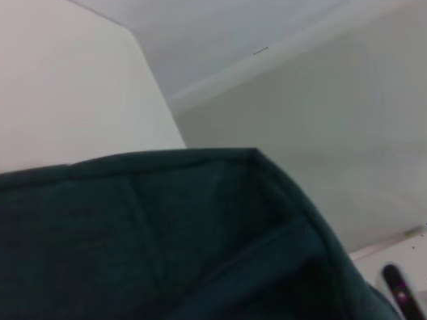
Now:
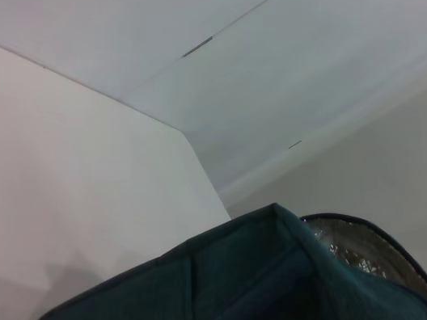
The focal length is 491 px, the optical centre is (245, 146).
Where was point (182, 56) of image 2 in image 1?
out of view
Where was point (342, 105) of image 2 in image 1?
[312, 15]
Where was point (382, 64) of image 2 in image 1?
out of view
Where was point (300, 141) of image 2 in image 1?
[265, 48]
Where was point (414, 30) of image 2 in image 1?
out of view
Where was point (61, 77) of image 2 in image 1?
out of view
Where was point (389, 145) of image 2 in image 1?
[357, 60]
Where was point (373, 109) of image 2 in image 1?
[345, 21]
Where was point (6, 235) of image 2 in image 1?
out of view
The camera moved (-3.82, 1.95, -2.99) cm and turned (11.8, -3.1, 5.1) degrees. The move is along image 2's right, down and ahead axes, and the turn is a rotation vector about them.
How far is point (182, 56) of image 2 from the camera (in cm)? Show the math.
Match in image 1: out of view, so can't triangulate
Estimated depth: about 60.8 cm
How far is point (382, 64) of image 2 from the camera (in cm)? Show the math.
Match in image 1: out of view, so can't triangulate
Estimated depth: about 106.9 cm
